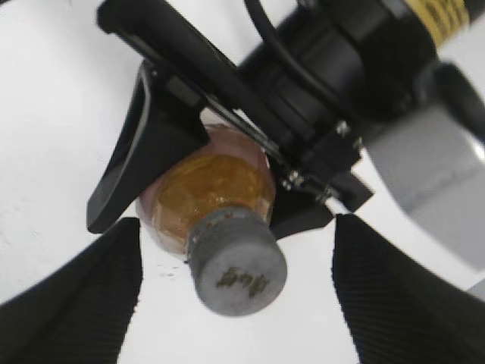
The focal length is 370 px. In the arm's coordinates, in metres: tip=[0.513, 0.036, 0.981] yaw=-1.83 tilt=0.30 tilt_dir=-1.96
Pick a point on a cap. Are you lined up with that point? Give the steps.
Cap: at (236, 271)
Spot straight below the gripper: (240, 246)
Gap right in the picture ≈ -0.006 m
Gap up in the picture ≈ 0.002 m
Picture right, in the arm's axes = (cos(yaw), sin(yaw)) = (cos(-1.83), sin(-1.83)) = (-0.256, -0.967)
Picture up, in the arm's axes = (-sin(yaw), cos(yaw)) = (0.967, -0.256)
Move = gap right * picture right + gap up * picture up = -0.006 * (-0.256, -0.967) + 0.002 * (0.967, -0.256) = (0.003, 0.005) m
Target = tip + move = (0.513, 0.036) + (0.003, 0.005) = (0.516, 0.041) m
Length of the move = sqrt(0.003^2 + 0.005^2) = 0.006 m
Lined up (within 0.02 m)? 0.006 < 0.02, so yes
